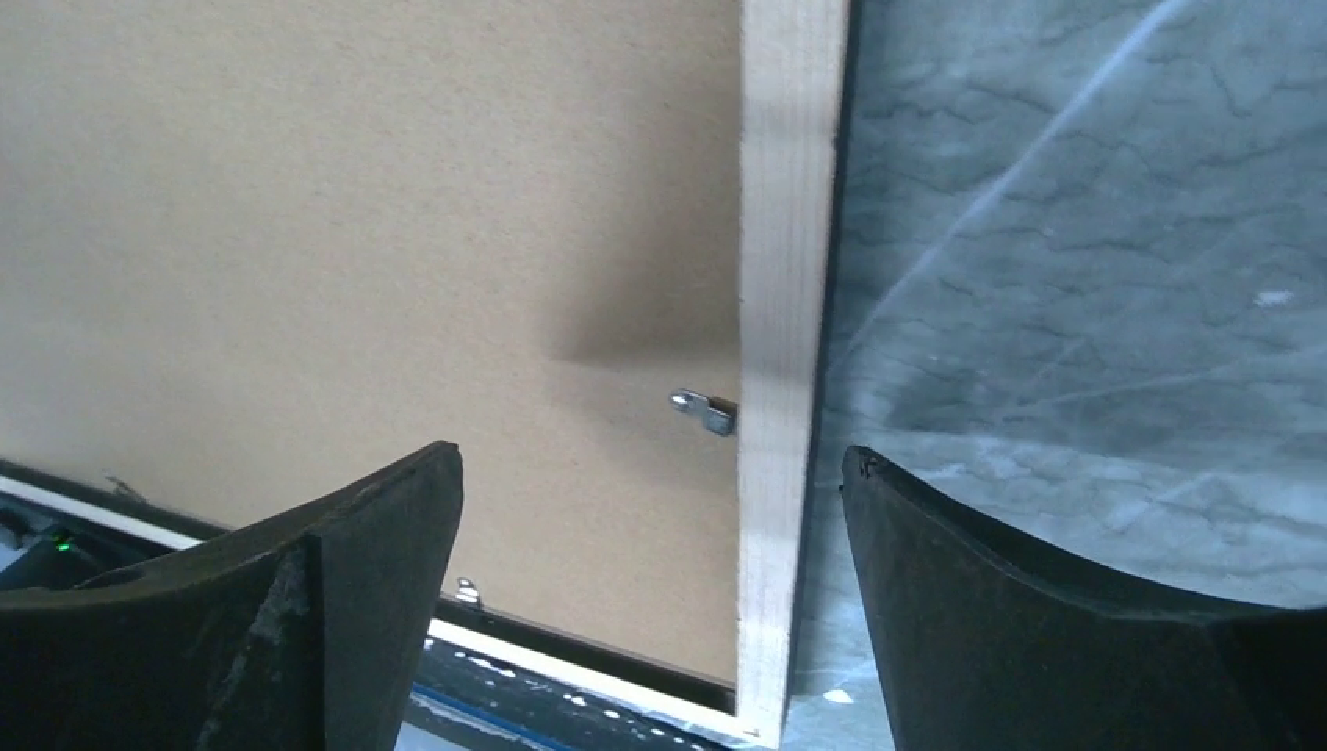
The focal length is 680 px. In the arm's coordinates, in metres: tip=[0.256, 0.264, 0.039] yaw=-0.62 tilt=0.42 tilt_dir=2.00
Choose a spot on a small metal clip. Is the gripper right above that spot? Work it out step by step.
Small metal clip: at (715, 410)
Spot straight below the gripper: (687, 393)
Offset right in the image ~ 0.007 m
Offset up in the image ~ -0.003 m
Image right, in the arm's axes = (cos(yaw), sin(yaw)) = (cos(-0.62), sin(-0.62)) = (0.814, -0.581)
Image up, in the arm's axes = (-sin(yaw), cos(yaw)) = (0.581, 0.814)
Move = offset right * image right + offset up * image up = 0.007 * (0.814, -0.581) + (-0.003) * (0.581, 0.814) = (0.004, -0.007) m
Goal = tip + move = (0.256, 0.264) + (0.004, -0.007) = (0.260, 0.257) m
Distance to move = sqrt(0.004**2 + (-0.007)**2) = 0.008 m
Lined up (within 0.02 m)? 0.008 < 0.02, so yes
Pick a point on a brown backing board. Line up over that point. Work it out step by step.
Brown backing board: at (371, 210)
Spot straight below the gripper: (687, 393)
Offset right in the image ~ -0.084 m
Offset up in the image ~ 0.035 m
Image right, in the arm's axes = (cos(yaw), sin(yaw)) = (cos(-0.62), sin(-0.62)) = (0.814, -0.581)
Image up, in the arm's axes = (-sin(yaw), cos(yaw)) = (0.581, 0.814)
Move = offset right * image right + offset up * image up = -0.084 * (0.814, -0.581) + 0.035 * (0.581, 0.814) = (-0.048, 0.077) m
Goal = tip + move = (0.256, 0.264) + (-0.048, 0.077) = (0.208, 0.341) m
Distance to move = sqrt((-0.048)**2 + 0.077**2) = 0.091 m
Lined up already (within 0.02 m)? 0.091 >= 0.02, so no
